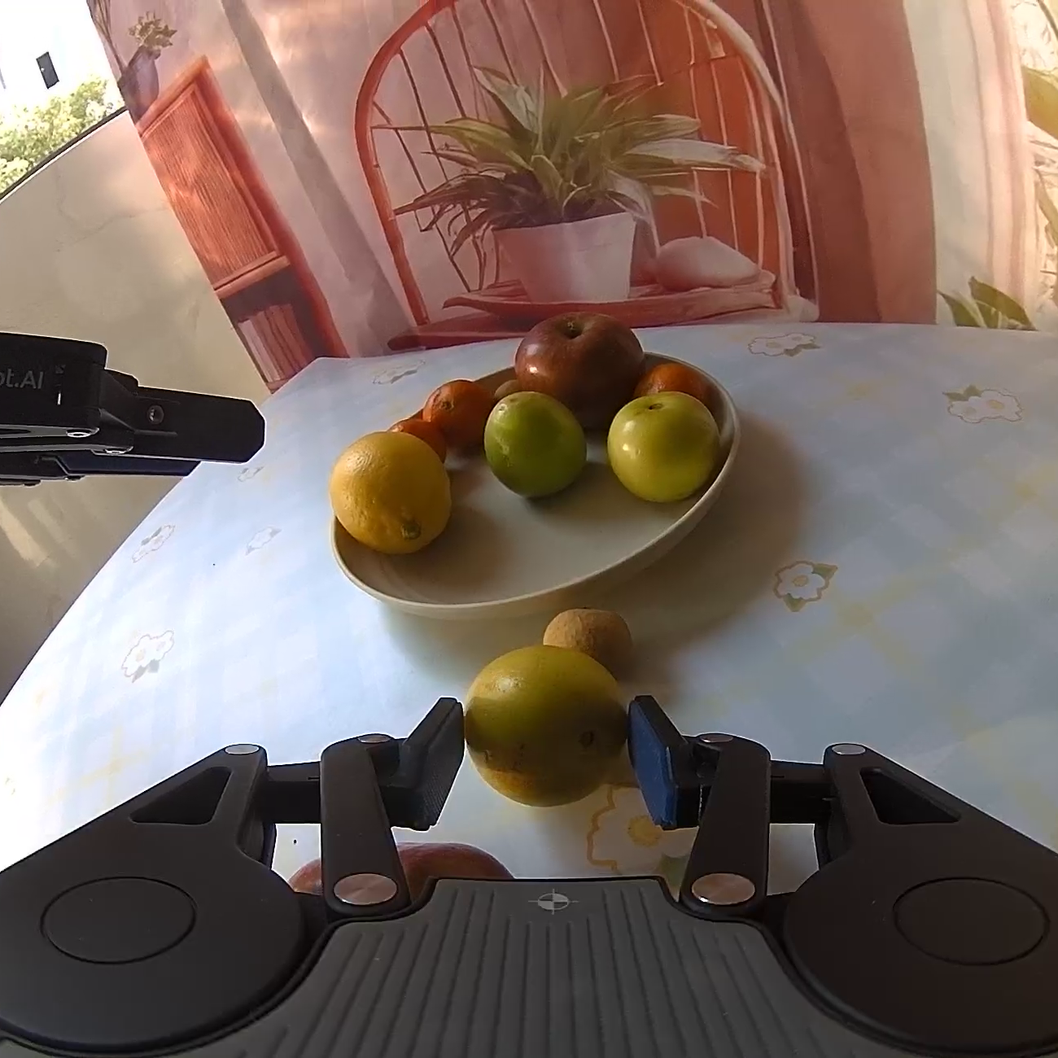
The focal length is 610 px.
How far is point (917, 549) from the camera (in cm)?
20.1
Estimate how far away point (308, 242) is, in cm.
58.5
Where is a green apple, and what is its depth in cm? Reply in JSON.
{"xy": [662, 442], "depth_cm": 23.2}
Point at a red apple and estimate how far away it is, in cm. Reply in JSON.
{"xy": [580, 358], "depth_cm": 27.6}
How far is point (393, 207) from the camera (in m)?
0.526
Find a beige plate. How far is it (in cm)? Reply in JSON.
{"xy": [508, 556], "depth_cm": 26.1}
